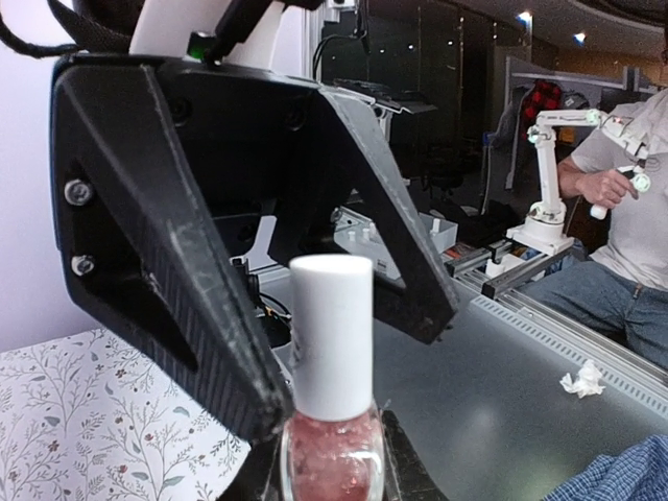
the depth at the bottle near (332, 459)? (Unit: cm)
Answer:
6.0 cm
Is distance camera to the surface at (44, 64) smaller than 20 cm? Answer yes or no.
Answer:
no
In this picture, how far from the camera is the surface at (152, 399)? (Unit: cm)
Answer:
41.9 cm
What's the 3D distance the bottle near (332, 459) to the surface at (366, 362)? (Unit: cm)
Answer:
2.1 cm
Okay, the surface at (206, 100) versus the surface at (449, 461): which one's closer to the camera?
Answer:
the surface at (206, 100)
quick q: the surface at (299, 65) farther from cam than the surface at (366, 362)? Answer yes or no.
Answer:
yes
